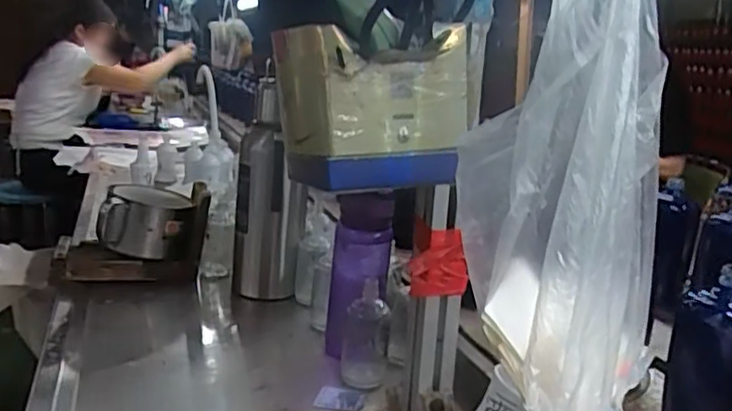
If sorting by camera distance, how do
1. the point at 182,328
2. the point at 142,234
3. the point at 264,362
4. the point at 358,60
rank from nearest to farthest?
the point at 358,60 < the point at 264,362 < the point at 182,328 < the point at 142,234

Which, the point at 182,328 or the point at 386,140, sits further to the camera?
the point at 182,328

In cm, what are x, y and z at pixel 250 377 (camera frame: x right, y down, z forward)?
(-13.4, 19.9, 76.0)

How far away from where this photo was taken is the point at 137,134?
2.378 m

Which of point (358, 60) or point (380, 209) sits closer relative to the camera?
point (358, 60)

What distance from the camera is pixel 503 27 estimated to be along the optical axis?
25.79 inches

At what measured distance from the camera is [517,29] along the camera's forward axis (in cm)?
67.4

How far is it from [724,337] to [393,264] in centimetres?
47.4

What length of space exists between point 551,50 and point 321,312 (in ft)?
2.077

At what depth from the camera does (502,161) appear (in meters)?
0.420

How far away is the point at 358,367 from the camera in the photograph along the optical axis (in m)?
0.797

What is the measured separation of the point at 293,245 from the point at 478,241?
0.601 m

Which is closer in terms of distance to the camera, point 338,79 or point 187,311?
point 338,79

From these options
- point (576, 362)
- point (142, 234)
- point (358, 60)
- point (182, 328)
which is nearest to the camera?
point (576, 362)

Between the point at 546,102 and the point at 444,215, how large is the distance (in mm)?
257

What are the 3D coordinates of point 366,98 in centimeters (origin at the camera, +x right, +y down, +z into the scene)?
(0.0, -9.0, 54.8)

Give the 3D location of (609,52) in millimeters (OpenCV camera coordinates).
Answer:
(141, -89, 382)

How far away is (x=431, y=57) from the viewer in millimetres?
567

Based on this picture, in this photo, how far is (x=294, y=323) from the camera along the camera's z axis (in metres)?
0.932

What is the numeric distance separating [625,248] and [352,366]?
479 mm

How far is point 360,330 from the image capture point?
0.780m

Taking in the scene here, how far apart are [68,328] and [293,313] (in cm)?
30.3

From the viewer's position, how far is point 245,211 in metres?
0.990
